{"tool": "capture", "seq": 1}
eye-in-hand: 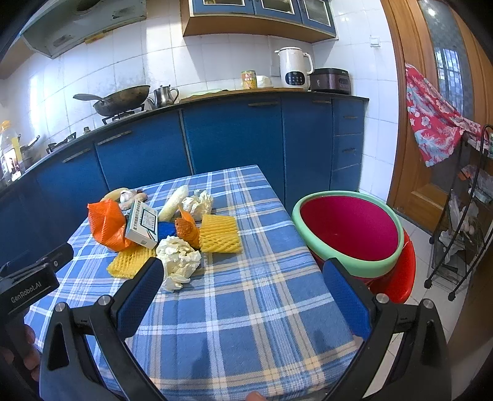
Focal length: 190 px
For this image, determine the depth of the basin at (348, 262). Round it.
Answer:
9 inches
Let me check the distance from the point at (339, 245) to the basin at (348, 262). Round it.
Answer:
10 inches
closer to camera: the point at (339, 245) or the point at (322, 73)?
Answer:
The point at (339, 245)
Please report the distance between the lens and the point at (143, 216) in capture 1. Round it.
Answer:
11 inches
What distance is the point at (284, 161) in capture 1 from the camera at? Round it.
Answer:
37 inches
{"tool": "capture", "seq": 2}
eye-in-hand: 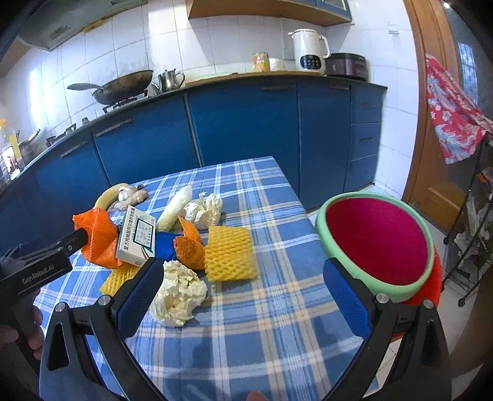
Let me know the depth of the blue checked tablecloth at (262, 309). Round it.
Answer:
7 inches
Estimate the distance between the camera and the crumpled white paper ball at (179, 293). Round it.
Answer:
6 inches
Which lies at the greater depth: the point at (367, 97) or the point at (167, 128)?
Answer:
The point at (367, 97)
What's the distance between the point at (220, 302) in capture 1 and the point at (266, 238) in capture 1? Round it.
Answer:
5 inches
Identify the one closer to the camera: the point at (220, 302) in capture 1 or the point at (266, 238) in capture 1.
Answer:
The point at (220, 302) in capture 1
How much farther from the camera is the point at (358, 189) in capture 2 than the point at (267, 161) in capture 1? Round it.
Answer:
12 inches
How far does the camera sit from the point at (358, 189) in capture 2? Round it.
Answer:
48 inches
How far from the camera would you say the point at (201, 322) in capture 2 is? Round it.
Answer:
7 inches
